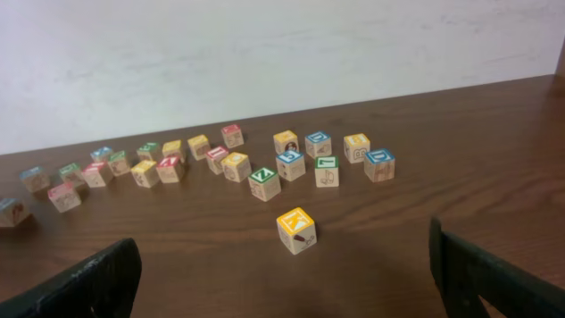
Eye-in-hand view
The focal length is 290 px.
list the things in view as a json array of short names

["toy blocks", "dark brown table", "white wall", "black gripper fingers"]

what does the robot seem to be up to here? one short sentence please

it seems to be getting ready to pick up one of the little toy blocks.

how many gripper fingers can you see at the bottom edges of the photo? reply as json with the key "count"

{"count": 2}

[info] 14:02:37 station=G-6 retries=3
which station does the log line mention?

station G-6

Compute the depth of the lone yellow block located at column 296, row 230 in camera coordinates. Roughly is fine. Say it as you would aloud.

twenty-nine centimetres

